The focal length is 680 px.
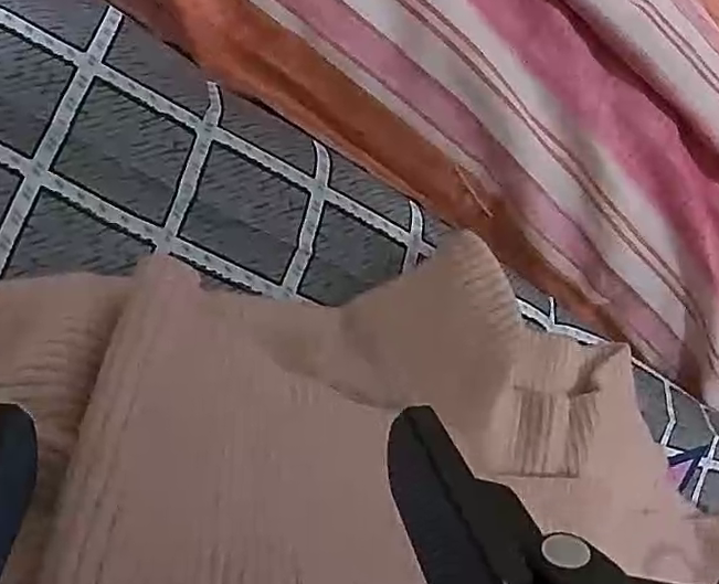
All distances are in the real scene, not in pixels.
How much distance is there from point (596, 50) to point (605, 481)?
165mm

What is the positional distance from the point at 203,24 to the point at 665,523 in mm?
282

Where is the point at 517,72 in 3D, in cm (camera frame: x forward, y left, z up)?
(24.1, -6.2, 8.0)

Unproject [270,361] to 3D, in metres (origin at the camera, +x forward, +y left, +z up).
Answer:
(0.170, 0.022, -0.018)

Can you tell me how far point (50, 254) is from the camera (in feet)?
0.533

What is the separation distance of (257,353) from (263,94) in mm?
107

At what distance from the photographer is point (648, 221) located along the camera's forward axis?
0.280m

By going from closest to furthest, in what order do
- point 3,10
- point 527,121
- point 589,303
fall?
point 3,10
point 527,121
point 589,303

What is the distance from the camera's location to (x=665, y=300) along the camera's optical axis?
12.01 inches

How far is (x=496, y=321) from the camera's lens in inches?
8.57

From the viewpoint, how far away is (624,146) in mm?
262

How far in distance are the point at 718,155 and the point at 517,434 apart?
154 millimetres

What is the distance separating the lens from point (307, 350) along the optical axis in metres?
0.190

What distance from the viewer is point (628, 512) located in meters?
0.257

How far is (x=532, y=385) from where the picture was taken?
0.817 feet

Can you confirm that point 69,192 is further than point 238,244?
No

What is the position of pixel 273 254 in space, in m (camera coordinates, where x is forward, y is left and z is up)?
(0.202, 0.026, 0.011)

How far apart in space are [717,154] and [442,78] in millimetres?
135

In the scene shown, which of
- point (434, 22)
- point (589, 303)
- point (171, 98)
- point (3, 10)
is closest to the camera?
point (3, 10)

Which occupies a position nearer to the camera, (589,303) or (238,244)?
(238,244)

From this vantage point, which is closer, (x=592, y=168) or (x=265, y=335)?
(x=265, y=335)

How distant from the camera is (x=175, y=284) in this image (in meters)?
0.156

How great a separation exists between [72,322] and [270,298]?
6.8 cm
